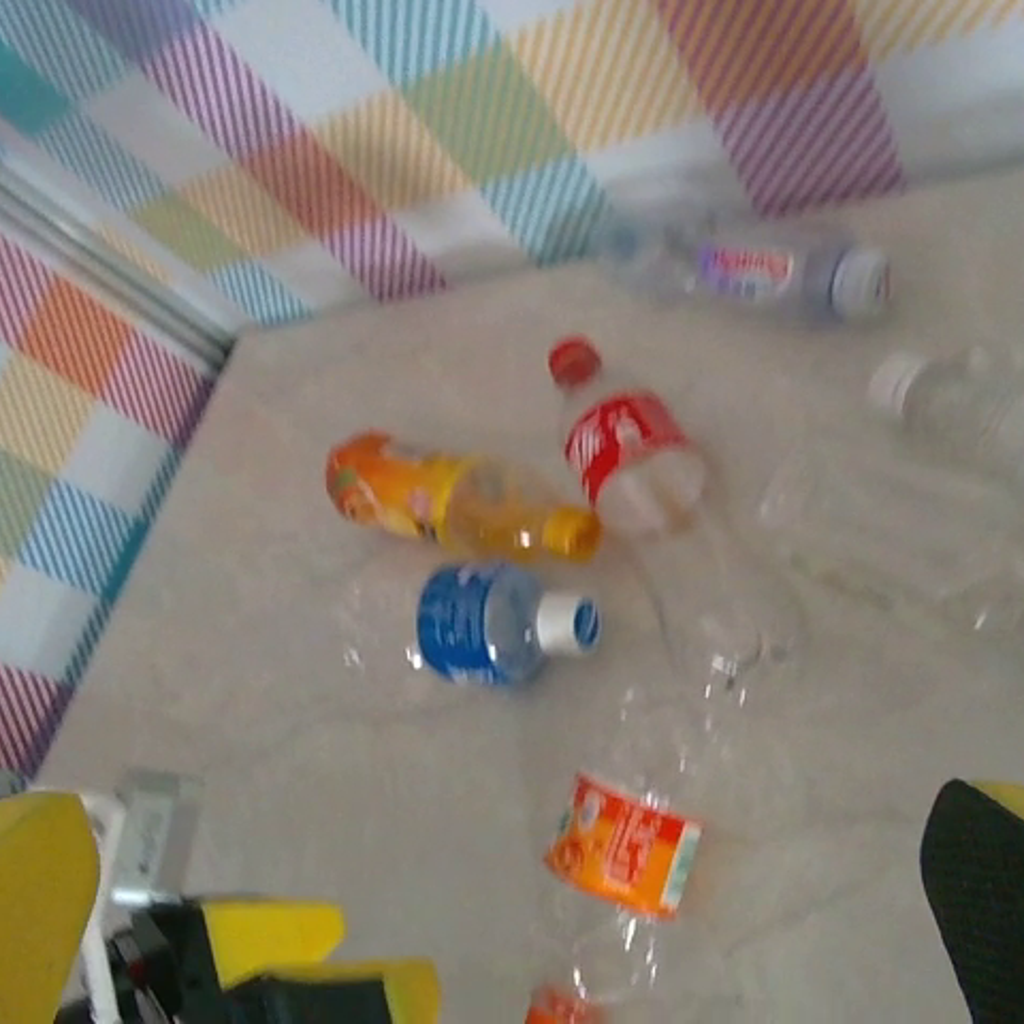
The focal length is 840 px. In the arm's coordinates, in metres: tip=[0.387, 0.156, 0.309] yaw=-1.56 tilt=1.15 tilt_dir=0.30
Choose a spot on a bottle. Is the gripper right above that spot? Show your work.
Bottle: at (485, 506)
Spot straight below the gripper: (952, 1008)
Offset right in the image ≈ -0.168 m
Offset up in the image ≈ 0.256 m
Image right, in the arm's axes = (cos(yaw), sin(yaw)) = (cos(-1.56), sin(-1.56)) = (0.011, -1.000)
Image up, in the arm's axes = (-sin(yaw), cos(yaw)) = (1.000, 0.011)
Move = offset right · image right + offset up · image up = -0.168 · (0.011, -1.000) + 0.256 · (1.000, 0.011) = (0.254, 0.171) m
Goal = tip + move = (0.387, 0.156) + (0.254, 0.171) = (0.641, 0.327) m
Distance to move = √(0.254² + 0.171²) = 0.306 m
Lined up (within 0.02 m)? 0.306 ≥ 0.02, so no
